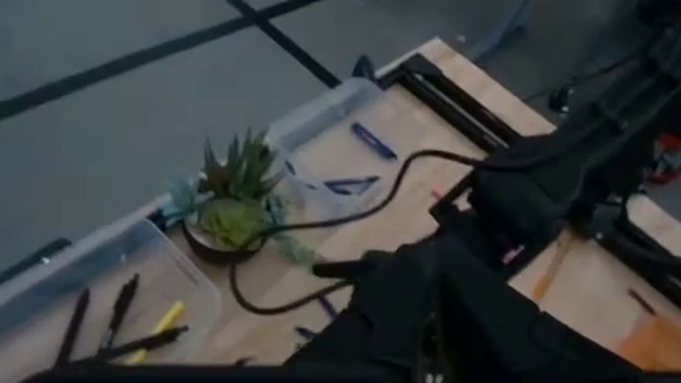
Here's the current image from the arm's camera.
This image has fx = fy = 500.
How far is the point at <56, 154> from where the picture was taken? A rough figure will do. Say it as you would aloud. One hundred sixty-five centimetres
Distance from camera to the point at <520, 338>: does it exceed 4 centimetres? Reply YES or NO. YES
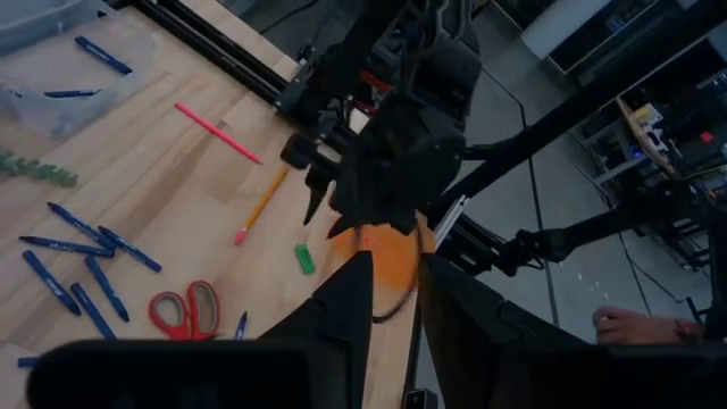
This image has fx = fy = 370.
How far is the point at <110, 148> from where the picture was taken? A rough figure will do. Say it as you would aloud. Fifty centimetres
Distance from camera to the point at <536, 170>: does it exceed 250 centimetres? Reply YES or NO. YES
